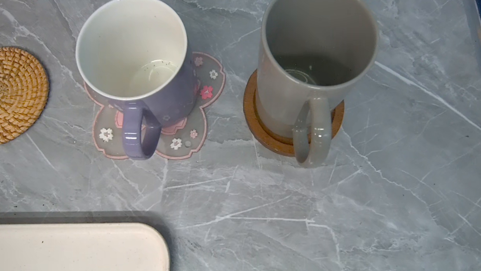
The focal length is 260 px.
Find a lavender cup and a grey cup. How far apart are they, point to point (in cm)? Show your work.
Lavender cup: at (133, 57), depth ≈ 26.7 cm
Grey cup: at (320, 30), depth ≈ 22.4 cm
Gap in the image plane ≈ 17.8 cm
Depth gap = 26.7 − 22.4 = 4.3 cm
Distance = √(gap in the image plane² + depth gap²) = √(17.8² + 4.3²) = 18.3 cm
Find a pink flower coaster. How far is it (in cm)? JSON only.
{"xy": [183, 138], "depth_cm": 28.0}
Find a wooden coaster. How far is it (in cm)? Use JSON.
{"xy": [276, 143], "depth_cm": 27.4}
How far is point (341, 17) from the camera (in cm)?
20.3
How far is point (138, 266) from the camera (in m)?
0.247
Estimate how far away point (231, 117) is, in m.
0.289
